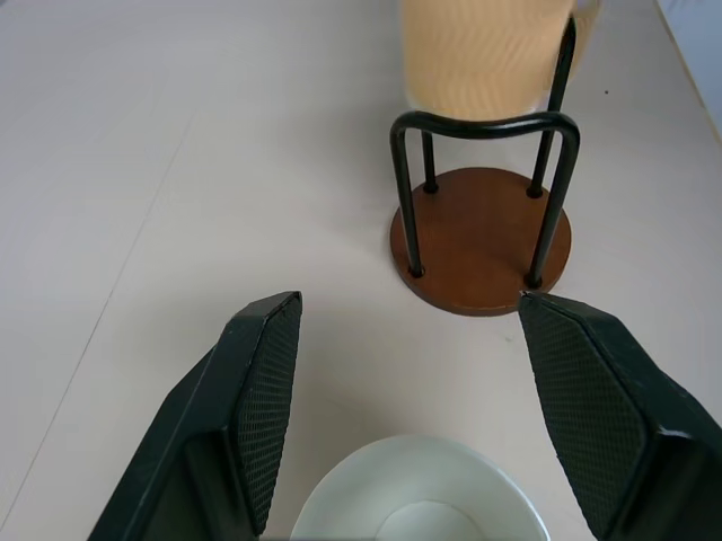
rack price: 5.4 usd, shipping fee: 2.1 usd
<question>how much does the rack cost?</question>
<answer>the rack costs 5.4 usd.</answer>
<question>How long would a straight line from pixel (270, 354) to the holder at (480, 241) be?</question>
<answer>0.203 meters.</answer>
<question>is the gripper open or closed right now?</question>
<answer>it's open</answer>
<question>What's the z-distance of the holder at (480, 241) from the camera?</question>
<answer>0.258 meters.</answer>
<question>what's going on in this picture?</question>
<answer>a robot gripper's two dark jaws are over a pale tabletop with a white round dish, a stand with a round brown base and black bars, and a light tan object behind it.</answer>
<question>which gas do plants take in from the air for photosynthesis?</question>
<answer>carbon dioxide</answer>
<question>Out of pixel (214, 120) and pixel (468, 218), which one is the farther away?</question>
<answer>Pixel (214, 120).</answer>
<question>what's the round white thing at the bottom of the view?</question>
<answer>it looks like a white bowl or dish, partly cut off by the edge of the photo.</answer>
